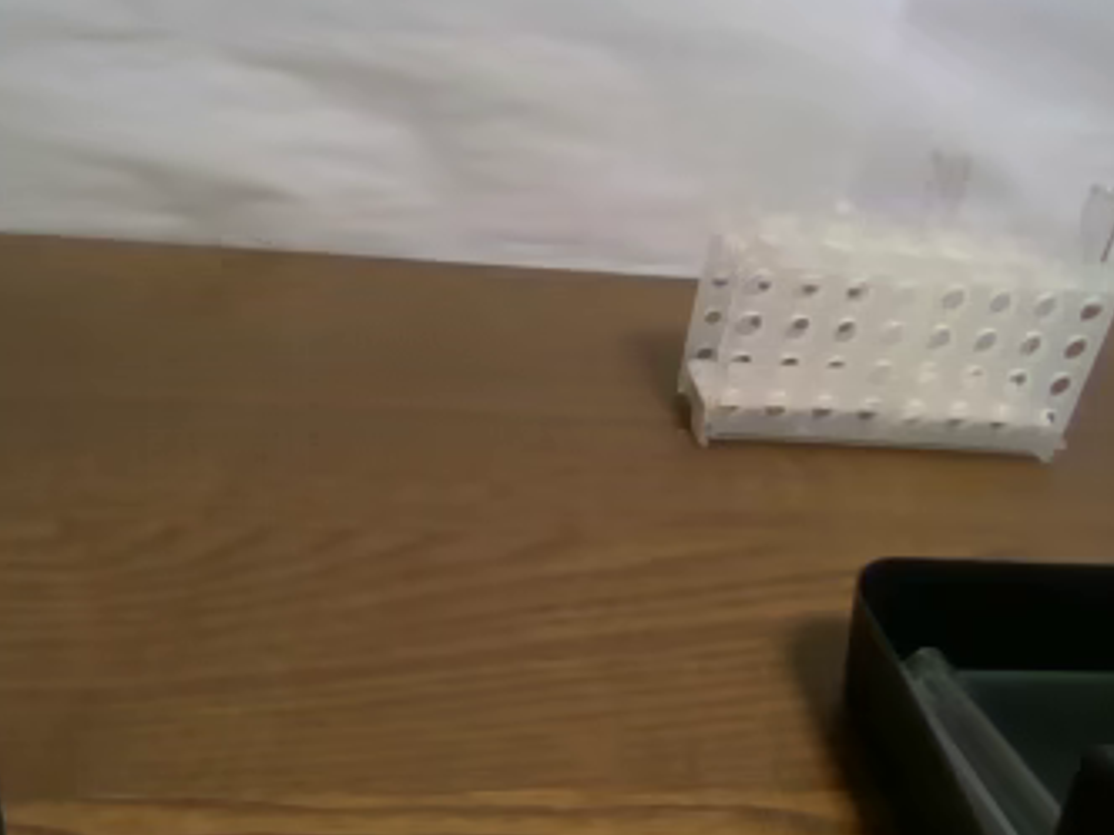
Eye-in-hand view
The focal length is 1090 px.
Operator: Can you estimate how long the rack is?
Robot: about 7.4 in
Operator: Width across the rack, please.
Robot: about 3.8 in
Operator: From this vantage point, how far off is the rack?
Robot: about 19.1 in
